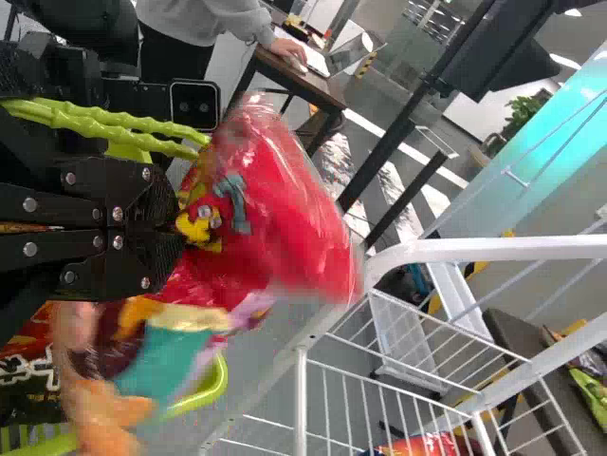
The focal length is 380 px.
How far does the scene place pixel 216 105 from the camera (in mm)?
356

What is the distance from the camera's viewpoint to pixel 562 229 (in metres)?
1.65

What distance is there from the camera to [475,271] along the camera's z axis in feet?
6.63

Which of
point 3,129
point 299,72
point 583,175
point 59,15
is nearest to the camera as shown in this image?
point 3,129

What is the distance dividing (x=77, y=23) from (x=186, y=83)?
0.11 metres

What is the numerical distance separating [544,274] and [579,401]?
0.61m

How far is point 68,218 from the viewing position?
4.21 inches

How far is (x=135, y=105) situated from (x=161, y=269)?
0.26 m

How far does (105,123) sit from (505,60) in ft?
5.76

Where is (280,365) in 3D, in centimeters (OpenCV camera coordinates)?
(-3.0, 15.2, 40.5)

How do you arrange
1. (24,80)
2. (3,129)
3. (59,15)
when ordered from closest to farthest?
1. (3,129)
2. (24,80)
3. (59,15)

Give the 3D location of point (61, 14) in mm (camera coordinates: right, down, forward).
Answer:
(-214, -184, 322)

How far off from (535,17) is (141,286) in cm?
183.6

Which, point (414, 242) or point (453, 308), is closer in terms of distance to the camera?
point (414, 242)

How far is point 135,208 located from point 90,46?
311mm

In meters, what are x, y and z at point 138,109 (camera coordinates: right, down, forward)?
(-0.158, -0.109, 0.349)

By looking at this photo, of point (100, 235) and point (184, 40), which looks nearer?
point (100, 235)

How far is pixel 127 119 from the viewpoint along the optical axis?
259 mm

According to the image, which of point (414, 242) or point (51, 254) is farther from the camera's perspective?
point (414, 242)

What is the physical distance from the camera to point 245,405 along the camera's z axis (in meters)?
0.45

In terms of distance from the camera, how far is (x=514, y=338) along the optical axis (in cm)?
113.6

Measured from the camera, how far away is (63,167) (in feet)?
0.35

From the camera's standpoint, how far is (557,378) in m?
1.07
